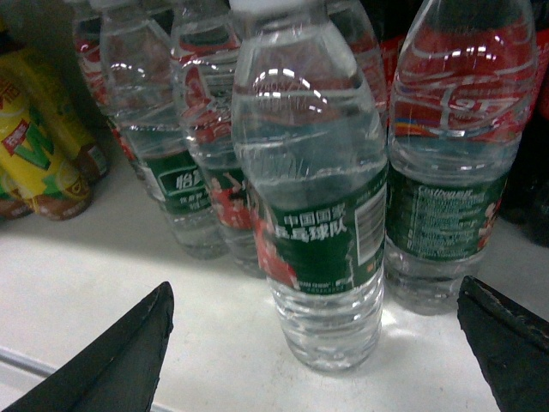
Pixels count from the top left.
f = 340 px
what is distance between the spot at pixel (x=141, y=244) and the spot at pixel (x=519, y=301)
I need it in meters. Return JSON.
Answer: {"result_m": 0.340}
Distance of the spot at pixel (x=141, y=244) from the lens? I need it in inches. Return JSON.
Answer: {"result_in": 14.1}
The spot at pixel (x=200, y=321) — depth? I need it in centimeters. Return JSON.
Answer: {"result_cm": 27.4}
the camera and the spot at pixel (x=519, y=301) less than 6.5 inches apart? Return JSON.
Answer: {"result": false}
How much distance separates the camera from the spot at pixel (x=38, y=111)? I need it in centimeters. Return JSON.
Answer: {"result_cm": 35.8}
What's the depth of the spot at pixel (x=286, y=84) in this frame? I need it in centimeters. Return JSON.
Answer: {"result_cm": 11.2}
